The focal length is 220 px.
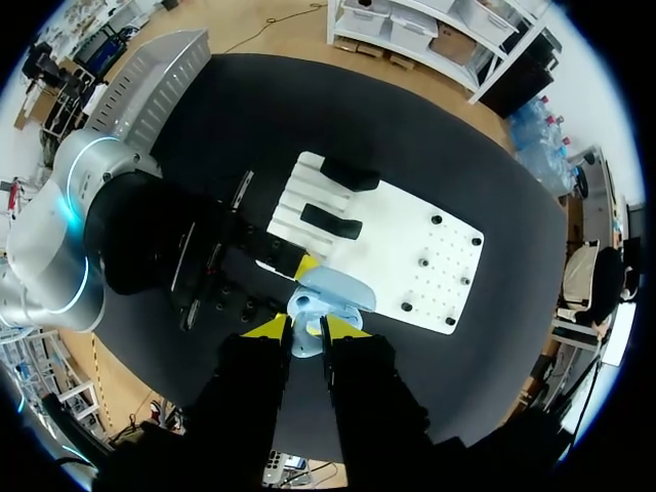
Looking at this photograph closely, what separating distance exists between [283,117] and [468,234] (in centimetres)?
31.7

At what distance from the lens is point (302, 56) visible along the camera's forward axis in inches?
43.07

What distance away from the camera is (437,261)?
25.5 cm

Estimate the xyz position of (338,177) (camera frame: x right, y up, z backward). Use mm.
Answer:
(27, 70, -240)

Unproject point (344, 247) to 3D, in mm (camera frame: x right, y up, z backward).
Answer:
(36, -10, -258)

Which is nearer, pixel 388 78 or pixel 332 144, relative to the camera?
pixel 332 144

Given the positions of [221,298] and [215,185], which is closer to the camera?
[221,298]

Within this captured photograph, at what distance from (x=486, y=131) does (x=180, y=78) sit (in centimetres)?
171.7

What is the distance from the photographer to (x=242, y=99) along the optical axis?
0.278 metres

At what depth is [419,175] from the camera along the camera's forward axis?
26.8 cm

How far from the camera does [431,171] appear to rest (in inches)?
10.54

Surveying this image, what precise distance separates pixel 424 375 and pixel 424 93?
1529 millimetres

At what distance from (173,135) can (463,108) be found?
167.2cm

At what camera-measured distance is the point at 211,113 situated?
0.277 meters

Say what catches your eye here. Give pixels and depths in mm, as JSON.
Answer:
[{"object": "case", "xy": [330, 290], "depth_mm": 121}]

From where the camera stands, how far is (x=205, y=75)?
0.930 ft

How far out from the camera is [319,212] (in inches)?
9.30
